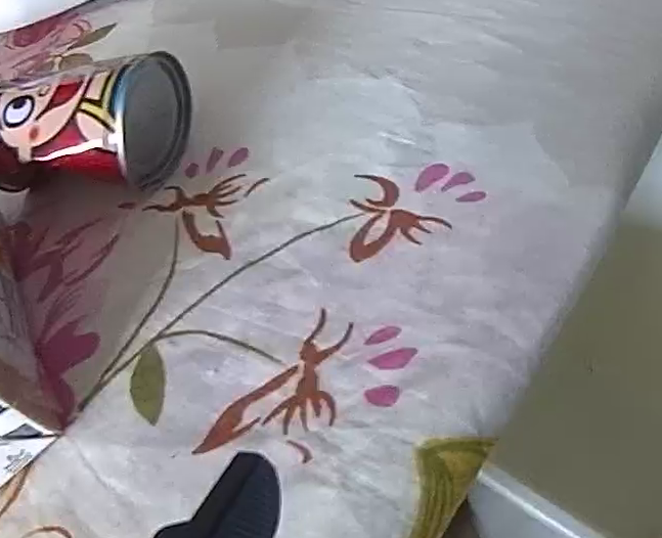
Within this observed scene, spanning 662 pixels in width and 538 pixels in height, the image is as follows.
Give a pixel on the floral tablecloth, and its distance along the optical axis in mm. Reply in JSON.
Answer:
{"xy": [354, 136], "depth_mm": 230}

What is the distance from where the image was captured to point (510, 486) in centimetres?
19.1

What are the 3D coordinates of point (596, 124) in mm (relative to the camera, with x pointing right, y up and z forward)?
(95, 55, 213)

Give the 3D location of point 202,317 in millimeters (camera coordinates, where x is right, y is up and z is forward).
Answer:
(-41, -15, 194)

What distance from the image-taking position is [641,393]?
0.439 m

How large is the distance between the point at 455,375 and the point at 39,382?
12.5 centimetres

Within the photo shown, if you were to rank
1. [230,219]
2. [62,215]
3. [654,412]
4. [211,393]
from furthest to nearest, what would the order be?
[654,412] > [62,215] > [230,219] > [211,393]

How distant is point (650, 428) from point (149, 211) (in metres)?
0.389

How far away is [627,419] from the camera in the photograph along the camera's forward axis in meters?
0.430

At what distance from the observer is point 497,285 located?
179 mm

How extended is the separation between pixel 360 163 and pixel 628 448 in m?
0.333

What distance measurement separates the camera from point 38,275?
0.727ft

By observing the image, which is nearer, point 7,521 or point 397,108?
point 7,521

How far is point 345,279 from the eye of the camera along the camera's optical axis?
7.54 inches

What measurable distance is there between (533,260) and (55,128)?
166 millimetres

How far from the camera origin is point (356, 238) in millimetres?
200

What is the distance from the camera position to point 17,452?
0.168 meters

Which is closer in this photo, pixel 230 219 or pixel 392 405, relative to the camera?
pixel 392 405
